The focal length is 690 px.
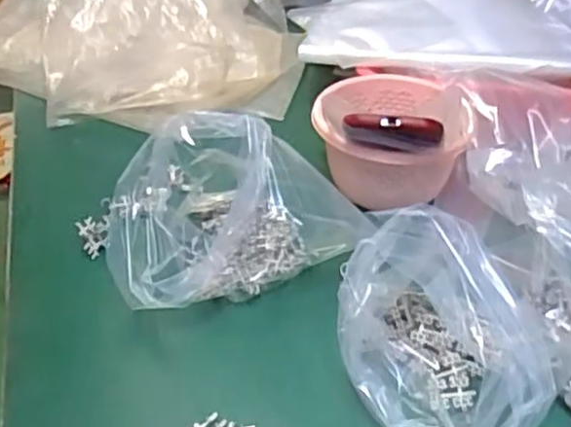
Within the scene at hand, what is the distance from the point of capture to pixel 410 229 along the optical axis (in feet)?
1.534

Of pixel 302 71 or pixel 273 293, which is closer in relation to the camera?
pixel 273 293

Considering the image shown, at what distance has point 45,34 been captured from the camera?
34.75 inches

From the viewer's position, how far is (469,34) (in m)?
0.705

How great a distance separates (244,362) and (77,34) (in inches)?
19.60

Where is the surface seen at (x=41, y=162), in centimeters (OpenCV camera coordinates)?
(-25.7, -5.3, 74.0)

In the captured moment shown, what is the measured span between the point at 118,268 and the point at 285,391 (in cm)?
16.8

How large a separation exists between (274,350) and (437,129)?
0.219 metres

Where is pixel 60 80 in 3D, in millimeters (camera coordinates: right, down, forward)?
(-252, -150, 786)

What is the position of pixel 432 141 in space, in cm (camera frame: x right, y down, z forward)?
(12.1, -6.0, 57.0)

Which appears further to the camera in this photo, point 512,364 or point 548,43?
point 548,43

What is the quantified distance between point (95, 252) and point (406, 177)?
282 millimetres

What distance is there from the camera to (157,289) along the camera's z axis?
0.527m

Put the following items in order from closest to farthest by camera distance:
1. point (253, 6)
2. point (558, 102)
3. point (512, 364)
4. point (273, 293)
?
point (512, 364) → point (273, 293) → point (558, 102) → point (253, 6)

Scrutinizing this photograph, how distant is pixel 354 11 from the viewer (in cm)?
77.9

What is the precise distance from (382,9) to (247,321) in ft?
1.334

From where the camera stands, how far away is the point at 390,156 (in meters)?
0.588

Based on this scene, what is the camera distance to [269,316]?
561 millimetres

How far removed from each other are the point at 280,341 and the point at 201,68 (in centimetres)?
40.7

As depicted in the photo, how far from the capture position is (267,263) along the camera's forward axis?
1.945 ft

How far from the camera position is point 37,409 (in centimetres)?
49.1

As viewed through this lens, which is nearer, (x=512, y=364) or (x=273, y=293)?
(x=512, y=364)

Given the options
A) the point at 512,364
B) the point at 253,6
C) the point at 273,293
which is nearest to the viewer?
the point at 512,364
